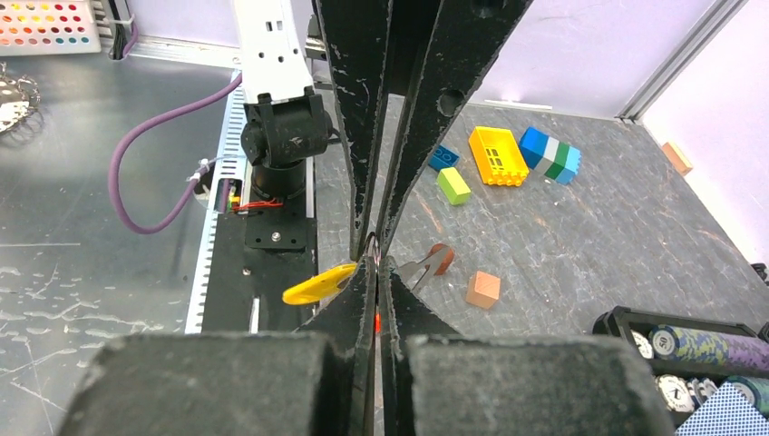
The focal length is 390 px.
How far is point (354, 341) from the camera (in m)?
0.072
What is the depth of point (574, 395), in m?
0.030
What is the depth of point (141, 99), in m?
0.553
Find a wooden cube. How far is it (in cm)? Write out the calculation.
Location: (484, 285)
Endpoints: (478, 305), (489, 274)
Span in the image = sqrt((489 - 478)^2 + (305 - 274)^2) = 33 px
Actual span: about 3.8 cm
Distance from the camera = focal length * actual span / span in the image = 390 * 3.8 / 33 = 44.9 cm
